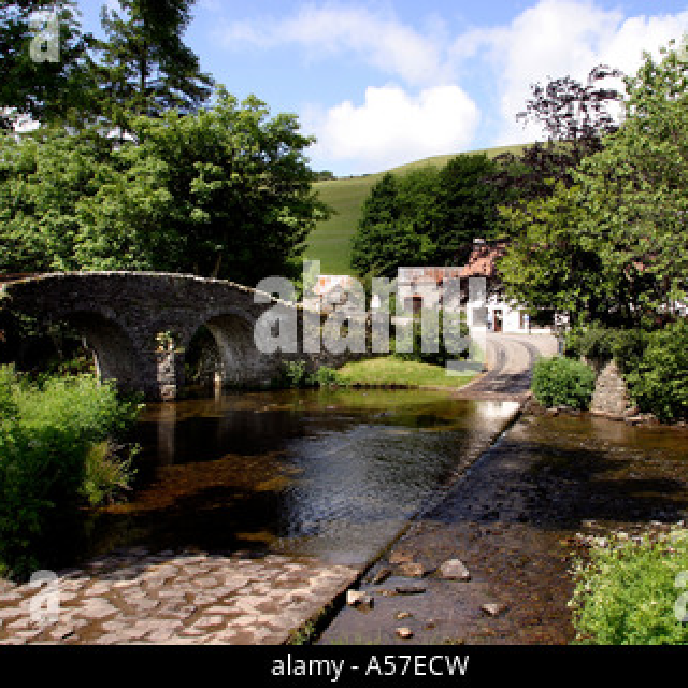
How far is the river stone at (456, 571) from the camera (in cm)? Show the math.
Opposite edges: (437, 571), (470, 574)
Actual span ≈ 37.7 cm
Span in the image = sqrt((470 - 437)^2 + (574 - 571)^2) = 33 px
Focal length ≈ 600 px
Distance from the camera = focal length * actual span / span in the image = 600 * 37.7 / 33 = 685.5 cm
